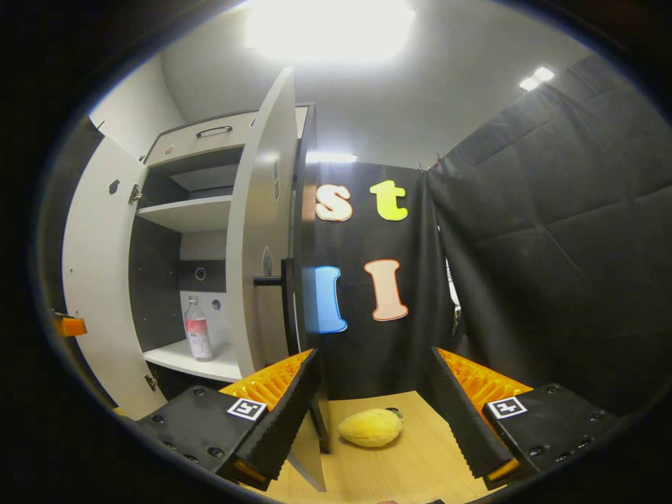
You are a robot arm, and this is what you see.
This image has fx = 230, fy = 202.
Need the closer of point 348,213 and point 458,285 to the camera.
In the depth comparison of point 348,213 and point 458,285, the closer one is point 458,285.

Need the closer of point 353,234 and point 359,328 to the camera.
In the depth comparison of point 353,234 and point 359,328, the closer one is point 359,328.

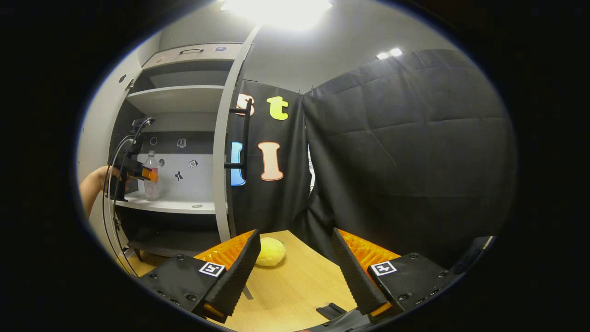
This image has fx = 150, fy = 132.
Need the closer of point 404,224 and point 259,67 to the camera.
In the depth comparison of point 404,224 and point 259,67, the closer one is point 404,224.

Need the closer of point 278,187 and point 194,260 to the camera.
In the depth comparison of point 278,187 and point 194,260, the closer one is point 194,260.

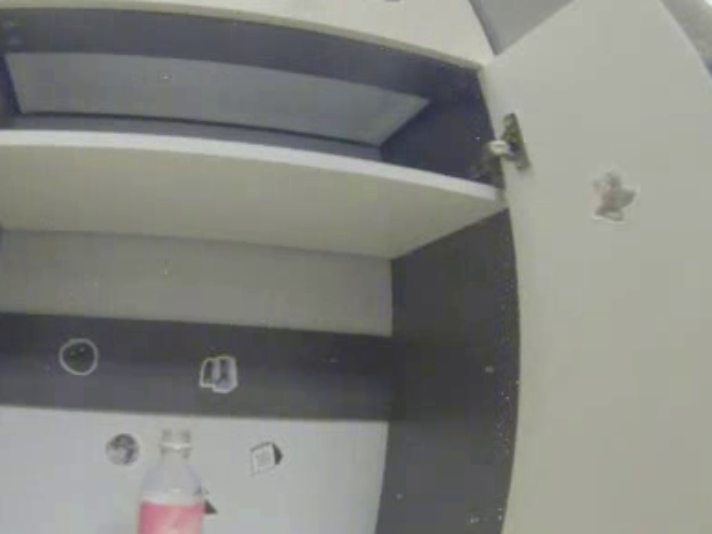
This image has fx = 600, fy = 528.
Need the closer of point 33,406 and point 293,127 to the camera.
In the depth comparison of point 33,406 and point 293,127, the closer one is point 33,406.

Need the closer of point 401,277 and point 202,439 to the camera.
In the depth comparison of point 401,277 and point 202,439, the closer one is point 202,439.

